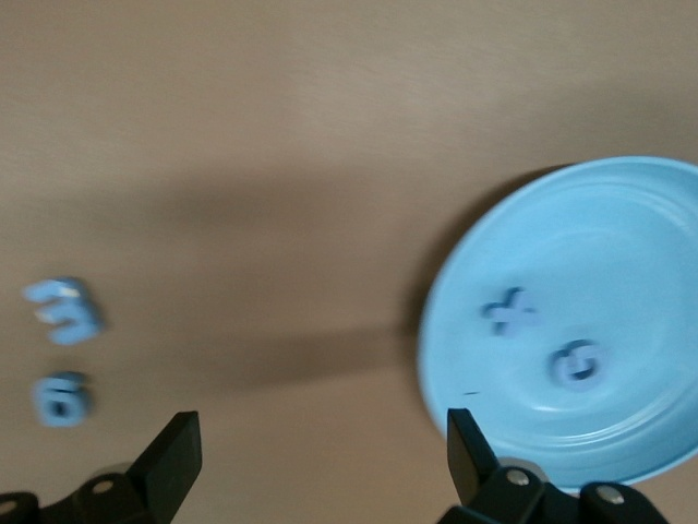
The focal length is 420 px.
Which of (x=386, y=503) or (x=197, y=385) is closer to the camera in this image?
(x=197, y=385)

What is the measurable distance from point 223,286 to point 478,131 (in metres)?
0.164

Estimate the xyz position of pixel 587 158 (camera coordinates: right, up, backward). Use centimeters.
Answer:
(12.8, 5.7, -22.7)

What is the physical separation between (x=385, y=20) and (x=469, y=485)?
203mm

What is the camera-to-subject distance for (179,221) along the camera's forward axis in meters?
0.230

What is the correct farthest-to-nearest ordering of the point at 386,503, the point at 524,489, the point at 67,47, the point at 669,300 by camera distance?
the point at 386,503 > the point at 669,300 > the point at 67,47 > the point at 524,489

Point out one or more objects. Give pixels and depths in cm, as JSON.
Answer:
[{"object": "blue plate", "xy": [644, 207], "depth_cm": 22.6}]

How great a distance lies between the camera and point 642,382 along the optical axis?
0.257 m

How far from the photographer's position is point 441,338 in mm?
236

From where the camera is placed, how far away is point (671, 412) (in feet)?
0.840

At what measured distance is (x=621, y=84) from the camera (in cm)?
21.7

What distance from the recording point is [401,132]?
0.724ft

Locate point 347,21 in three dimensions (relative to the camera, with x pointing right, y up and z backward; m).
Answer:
(-0.002, 0.119, -0.206)

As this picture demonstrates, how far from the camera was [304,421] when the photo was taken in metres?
0.266

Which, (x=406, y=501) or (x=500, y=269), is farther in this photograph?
(x=406, y=501)

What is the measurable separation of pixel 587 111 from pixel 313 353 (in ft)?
0.660

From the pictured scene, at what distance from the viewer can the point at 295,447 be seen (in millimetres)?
271

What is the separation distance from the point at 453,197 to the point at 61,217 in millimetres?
213
